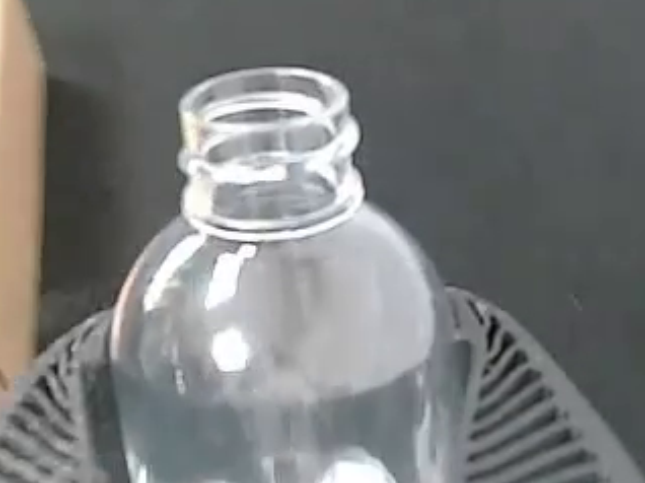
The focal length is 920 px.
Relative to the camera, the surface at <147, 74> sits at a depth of 0.336 m.
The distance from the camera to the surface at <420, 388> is 0.110 m.
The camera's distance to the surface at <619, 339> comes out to 0.265 m.
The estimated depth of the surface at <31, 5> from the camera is 0.362 m.
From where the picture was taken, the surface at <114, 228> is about 0.299 m away.
